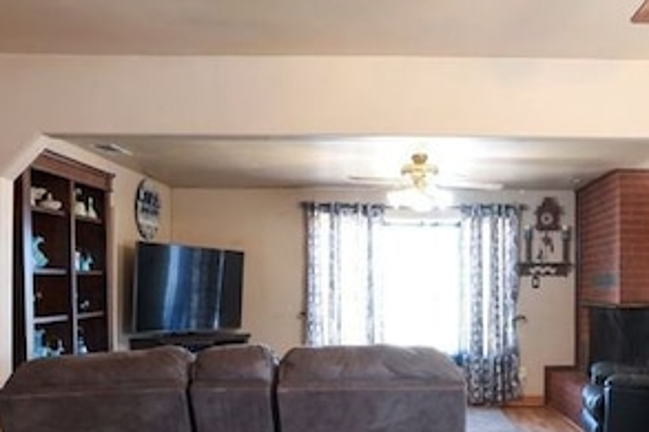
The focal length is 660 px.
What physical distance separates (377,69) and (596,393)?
119 inches

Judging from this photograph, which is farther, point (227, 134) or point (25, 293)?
point (25, 293)

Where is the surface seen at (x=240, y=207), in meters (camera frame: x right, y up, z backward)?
(-0.81, 0.06, -7.10)

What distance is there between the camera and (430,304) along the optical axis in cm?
671

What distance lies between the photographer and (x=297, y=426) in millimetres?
2715

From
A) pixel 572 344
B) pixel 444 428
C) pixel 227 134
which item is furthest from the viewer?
pixel 572 344

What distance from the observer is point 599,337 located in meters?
5.55

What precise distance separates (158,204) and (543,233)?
12.5 ft

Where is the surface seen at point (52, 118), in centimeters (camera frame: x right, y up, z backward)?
(-116, 41, -325)

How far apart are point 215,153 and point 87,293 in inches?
56.2

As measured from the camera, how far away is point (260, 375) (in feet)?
9.09

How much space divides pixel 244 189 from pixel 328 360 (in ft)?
14.7

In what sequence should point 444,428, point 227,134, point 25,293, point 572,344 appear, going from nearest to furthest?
point 444,428, point 227,134, point 25,293, point 572,344

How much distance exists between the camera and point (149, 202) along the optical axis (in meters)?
6.49

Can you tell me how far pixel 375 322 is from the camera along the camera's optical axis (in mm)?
6683

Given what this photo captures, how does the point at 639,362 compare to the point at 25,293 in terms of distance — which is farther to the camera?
the point at 639,362

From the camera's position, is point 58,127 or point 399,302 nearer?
point 58,127

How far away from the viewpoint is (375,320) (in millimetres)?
6689

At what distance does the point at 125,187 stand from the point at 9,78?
2.82m

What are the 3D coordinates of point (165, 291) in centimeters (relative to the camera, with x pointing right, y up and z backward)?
(-127, -65, -578)

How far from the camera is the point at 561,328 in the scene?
6.45 m

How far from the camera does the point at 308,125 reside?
3100 millimetres

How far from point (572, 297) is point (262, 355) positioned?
15.1 feet
